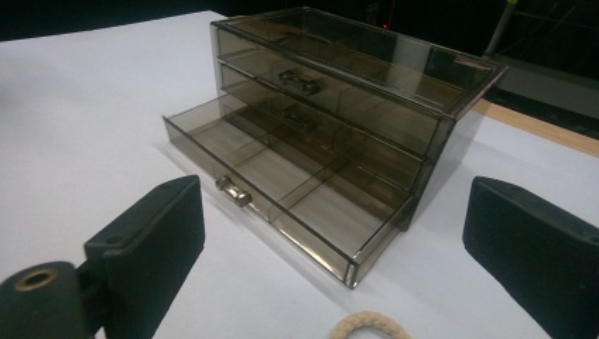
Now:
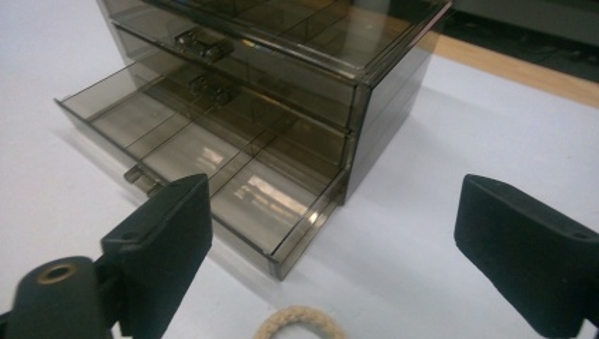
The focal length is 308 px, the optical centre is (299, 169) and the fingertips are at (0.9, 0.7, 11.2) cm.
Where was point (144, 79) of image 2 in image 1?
[231, 109]
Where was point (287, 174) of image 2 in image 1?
[353, 199]
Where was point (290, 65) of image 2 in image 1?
[380, 99]
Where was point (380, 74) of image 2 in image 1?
[461, 111]
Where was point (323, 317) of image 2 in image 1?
[395, 324]
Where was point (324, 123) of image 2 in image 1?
[403, 150]
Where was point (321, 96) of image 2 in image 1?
[404, 127]
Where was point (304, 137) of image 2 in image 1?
[377, 164]
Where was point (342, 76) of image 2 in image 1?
[429, 109]
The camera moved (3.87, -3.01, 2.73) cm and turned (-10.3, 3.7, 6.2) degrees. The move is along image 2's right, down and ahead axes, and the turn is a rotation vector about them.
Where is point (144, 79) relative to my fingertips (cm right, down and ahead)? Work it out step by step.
Match in image 1: (231, 109)
Lens distortion: small
With the camera's turn undone = (231, 109) rotated by (10.3, -3.7, -6.2) degrees = (196, 57)
Shift in x = 196 − 144 = 52 px
Pixels from centre = 196 − 299 = -103 px
Depth = (focal length × move right − pixels from centre × move ahead) / shift = (308 × 3.87 − (-103) × 2.73) / 52 = (1191.96 − (-281.19)) / 52 = 1473.15 / 52 = 28.3 cm
Right of the camera = (x − centre x) × depth / focal length = (144 − 299) × 28.3 / 308 = -14.2 cm
Down from the camera = (y − centre y) × depth / focal length = (79 − 169) × 28.3 / 308 = -8.3 cm
Offset = (right, down, depth) − fingertips = (-14.2, -8.3, 28.3) − (0.9, 0.7, 11.2) = (-15.1, -9.0, 17.1) cm
Between the fingers? no
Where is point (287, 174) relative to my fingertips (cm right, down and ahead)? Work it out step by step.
Match in image 1: (353, 199)
Lens distortion: small
With the camera's turn undone = (353, 199) rotated by (10.3, -3.7, -6.2) degrees = (333, 139)
Shift in x = 333 − 287 = 46 px
Pixels from centre = 333 − 299 = 34 px
Depth = (focal length × move right − pixels from centre × move ahead) / shift = (308 × 3.87 − 34 × 2.73) / 46 = (1191.96 − 92.82) / 46 = 1099.14 / 46 = 23.9 cm
Right of the camera = (x − centre x) × depth / focal length = (287 − 299) × 23.9 / 308 = -0.9 cm
Down from the camera = (y − centre y) × depth / focal length = (174 − 169) × 23.9 / 308 = 0.4 cm
Offset = (right, down, depth) − fingertips = (-0.9, 0.4, 23.9) − (0.9, 0.7, 11.2) = (-1.8, -0.3, 12.7) cm
Between the fingers? no
